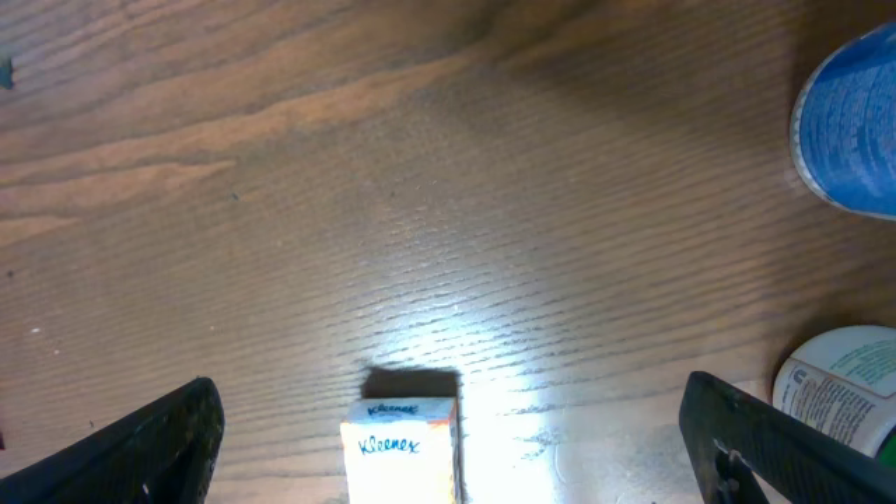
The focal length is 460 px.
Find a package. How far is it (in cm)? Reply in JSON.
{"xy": [399, 431], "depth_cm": 20.8}
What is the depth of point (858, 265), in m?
0.189
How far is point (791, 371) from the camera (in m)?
0.189
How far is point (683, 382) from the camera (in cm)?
20.9
